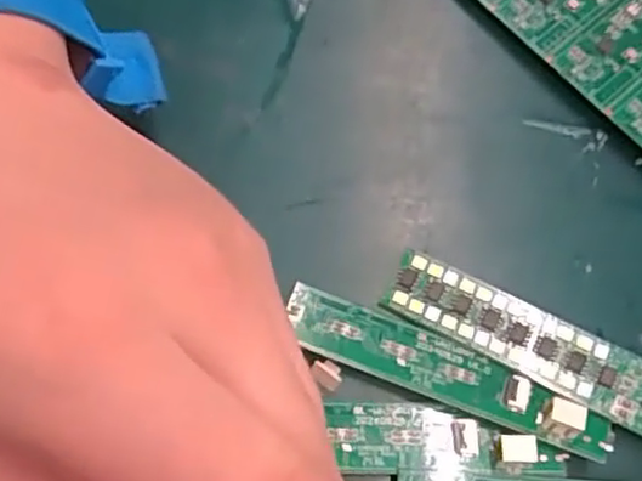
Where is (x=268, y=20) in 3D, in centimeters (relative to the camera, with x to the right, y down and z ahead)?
(-1.5, -6.4, 23.2)

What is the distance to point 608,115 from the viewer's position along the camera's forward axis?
221 mm

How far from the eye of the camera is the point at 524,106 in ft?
0.74

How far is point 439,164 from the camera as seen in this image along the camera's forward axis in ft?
0.72

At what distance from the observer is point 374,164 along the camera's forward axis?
0.22 m

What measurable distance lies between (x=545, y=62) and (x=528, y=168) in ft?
0.10

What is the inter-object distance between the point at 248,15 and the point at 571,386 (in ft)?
0.45

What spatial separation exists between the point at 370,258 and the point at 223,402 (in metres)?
0.11

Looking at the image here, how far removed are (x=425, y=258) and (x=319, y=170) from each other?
0.04 metres

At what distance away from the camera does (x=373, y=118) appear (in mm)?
222

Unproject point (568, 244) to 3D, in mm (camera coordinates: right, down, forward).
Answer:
(66, 1, 215)

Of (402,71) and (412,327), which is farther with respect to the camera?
(402,71)

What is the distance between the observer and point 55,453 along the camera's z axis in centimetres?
10.0

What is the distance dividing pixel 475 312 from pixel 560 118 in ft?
0.21

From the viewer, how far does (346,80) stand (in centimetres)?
22.6

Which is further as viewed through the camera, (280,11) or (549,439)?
(280,11)

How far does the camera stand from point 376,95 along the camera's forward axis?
224 millimetres

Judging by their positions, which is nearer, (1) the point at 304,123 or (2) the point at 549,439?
(2) the point at 549,439

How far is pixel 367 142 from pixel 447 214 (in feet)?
0.10

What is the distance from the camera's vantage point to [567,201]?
0.22 metres

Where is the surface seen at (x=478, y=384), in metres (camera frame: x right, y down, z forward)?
(0.039, 0.035, 0.195)
